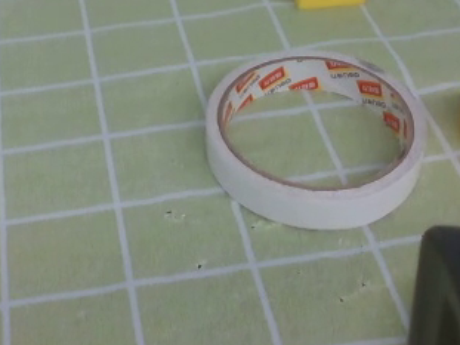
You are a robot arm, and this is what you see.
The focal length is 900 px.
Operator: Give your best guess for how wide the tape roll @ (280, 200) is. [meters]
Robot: About 0.095 meters.
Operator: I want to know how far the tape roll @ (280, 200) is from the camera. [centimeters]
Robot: About 37.9 centimeters.
